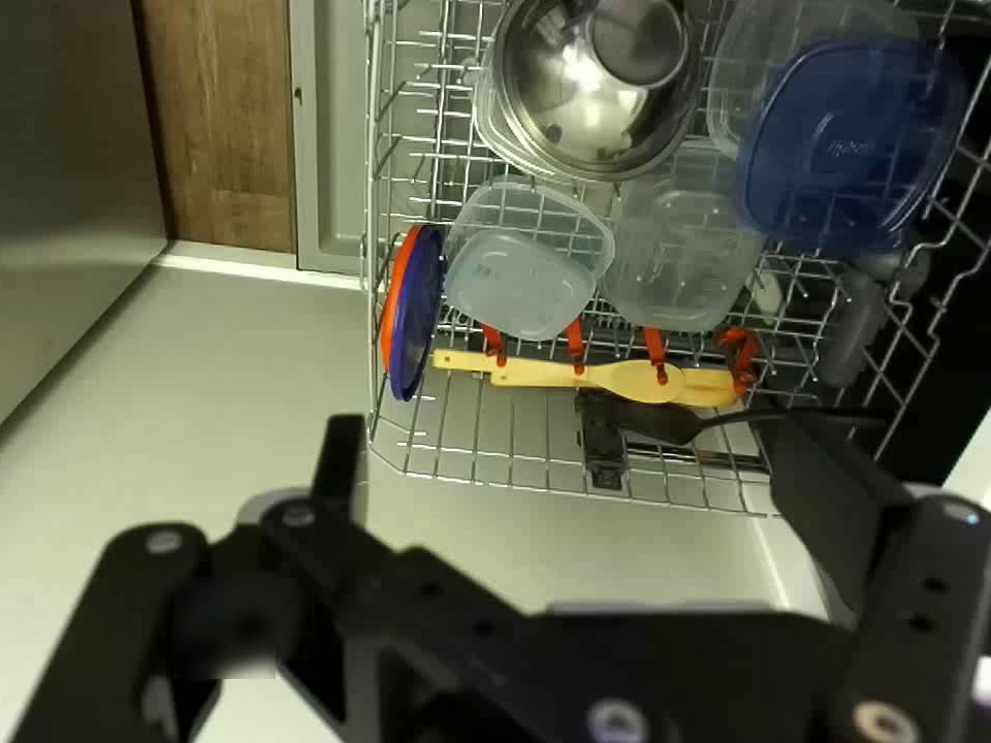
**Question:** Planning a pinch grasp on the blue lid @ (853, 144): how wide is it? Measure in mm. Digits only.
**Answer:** 159

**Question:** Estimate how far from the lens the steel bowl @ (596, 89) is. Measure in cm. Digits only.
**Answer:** 65.3

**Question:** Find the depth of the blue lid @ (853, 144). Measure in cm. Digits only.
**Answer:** 63.6

